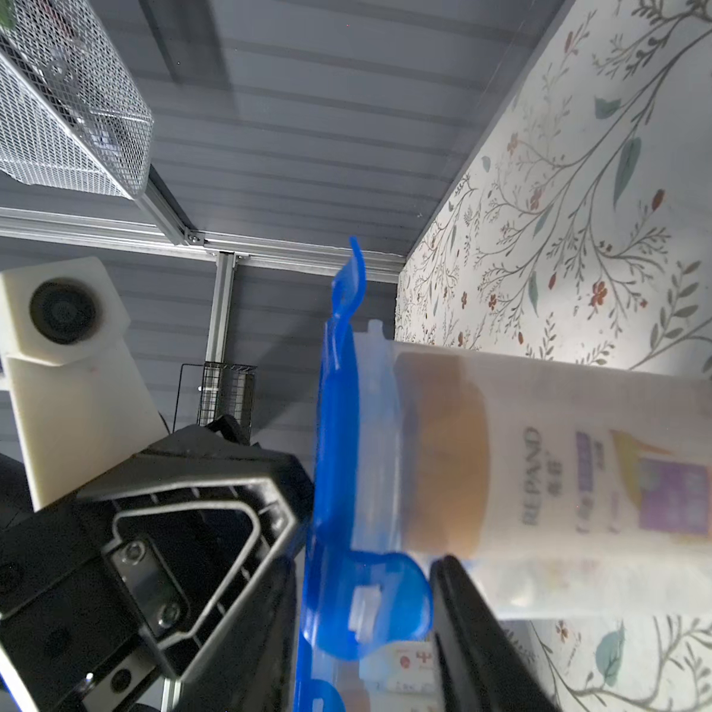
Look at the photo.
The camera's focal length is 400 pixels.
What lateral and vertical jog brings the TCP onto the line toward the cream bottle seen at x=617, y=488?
Shift 6.5 centimeters right and 1.1 centimeters up.
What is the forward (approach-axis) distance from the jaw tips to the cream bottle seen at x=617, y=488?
I'd say 1.7 centimeters.
